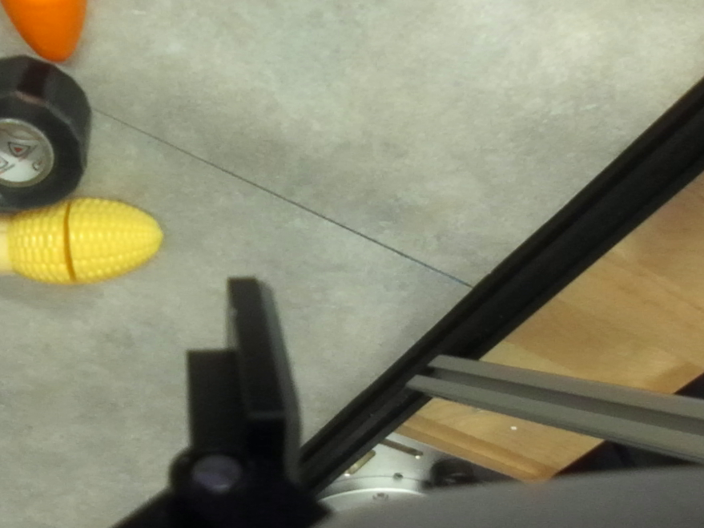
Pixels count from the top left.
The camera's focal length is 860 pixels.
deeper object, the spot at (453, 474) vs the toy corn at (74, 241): spot at (453, 474)
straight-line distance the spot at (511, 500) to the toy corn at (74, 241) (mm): 296
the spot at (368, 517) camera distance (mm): 80
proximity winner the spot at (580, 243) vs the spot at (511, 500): spot at (511, 500)
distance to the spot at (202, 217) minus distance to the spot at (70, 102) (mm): 65
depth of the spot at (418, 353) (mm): 455
